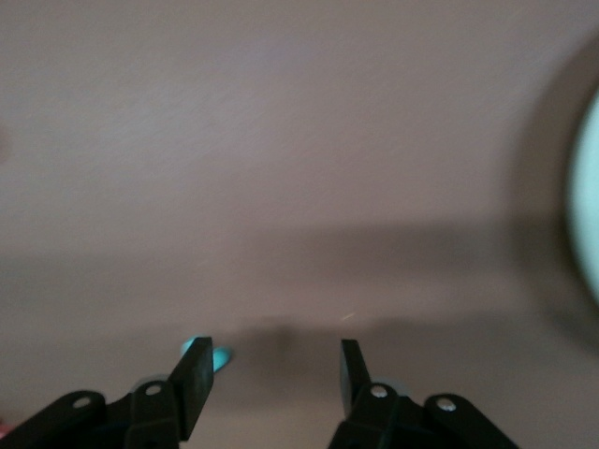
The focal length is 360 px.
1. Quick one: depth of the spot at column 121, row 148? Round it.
8 inches
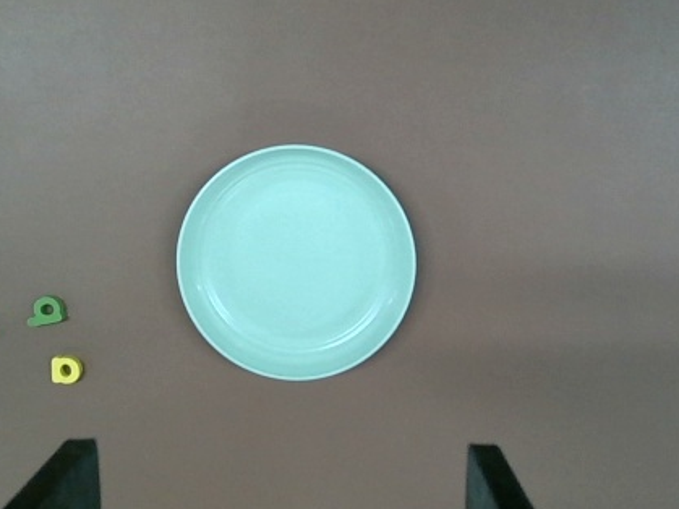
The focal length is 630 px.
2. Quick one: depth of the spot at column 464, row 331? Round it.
22 inches
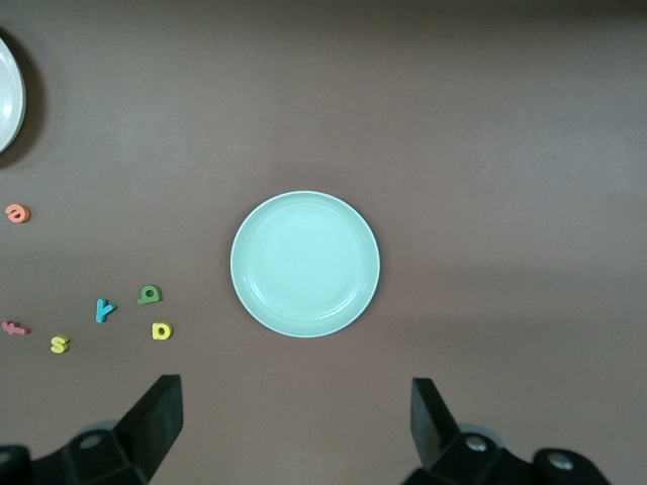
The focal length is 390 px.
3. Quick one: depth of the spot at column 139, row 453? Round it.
5 inches
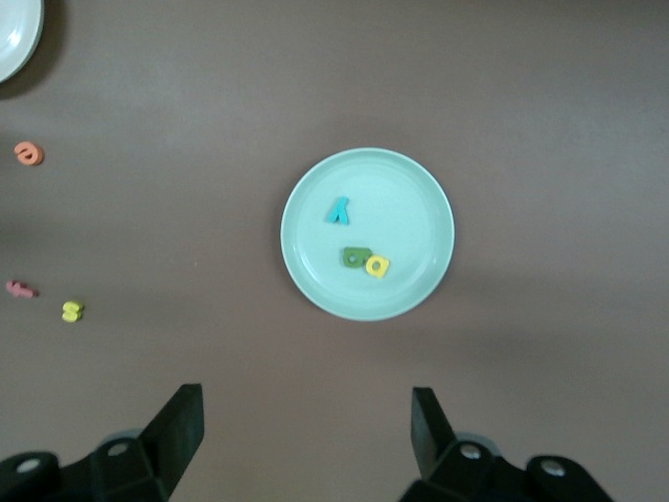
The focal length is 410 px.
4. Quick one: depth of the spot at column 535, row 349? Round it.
20 inches
